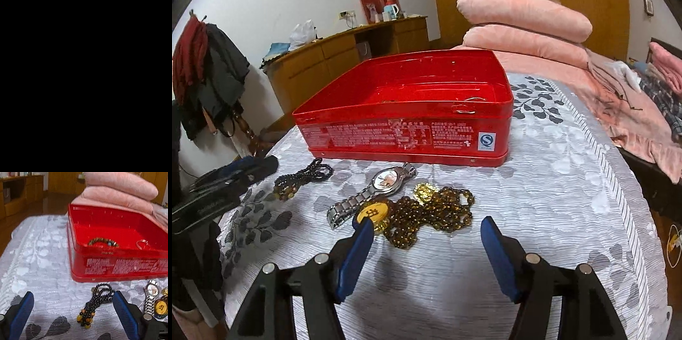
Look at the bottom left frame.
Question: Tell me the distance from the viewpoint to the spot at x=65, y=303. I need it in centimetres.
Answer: Its depth is about 15.5 centimetres.

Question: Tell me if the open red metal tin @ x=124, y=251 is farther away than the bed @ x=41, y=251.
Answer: no

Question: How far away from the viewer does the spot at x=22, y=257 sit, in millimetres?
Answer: Estimated at 215 millimetres.

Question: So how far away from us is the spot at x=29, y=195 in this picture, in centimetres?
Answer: I'd say 195.5 centimetres.

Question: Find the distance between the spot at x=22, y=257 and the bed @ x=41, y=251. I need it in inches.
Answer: Roughly 1.6 inches in a straight line.

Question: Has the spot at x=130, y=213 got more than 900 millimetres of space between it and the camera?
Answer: no

